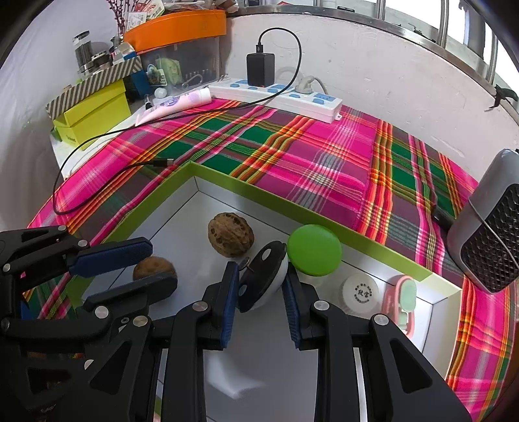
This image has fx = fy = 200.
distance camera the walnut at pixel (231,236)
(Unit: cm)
Approx. 12.5 cm
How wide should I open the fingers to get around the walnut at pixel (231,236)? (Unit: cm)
Approx. 3.2 cm
